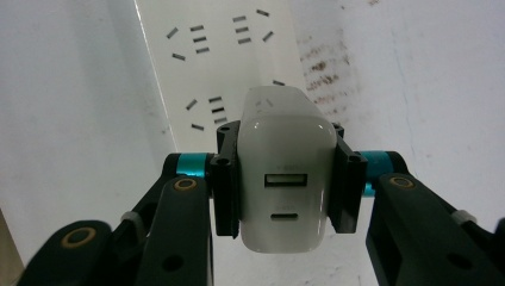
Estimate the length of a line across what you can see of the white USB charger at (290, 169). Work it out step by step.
Real span ≈ 3.1 cm
Edges: (241, 169), (330, 169)
Apparent span = 330 - 241 = 89 px
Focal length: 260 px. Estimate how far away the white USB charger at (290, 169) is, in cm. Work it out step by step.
Depth = focal length · real span / apparent span = 260 · 3.1 / 89 = 9.1 cm
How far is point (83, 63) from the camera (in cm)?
17.0
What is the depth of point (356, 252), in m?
0.20
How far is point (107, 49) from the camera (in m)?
0.17
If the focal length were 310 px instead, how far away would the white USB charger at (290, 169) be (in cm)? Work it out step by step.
Depth = focal length · real span / apparent span = 310 · 3.1 / 89 = 10.8 cm
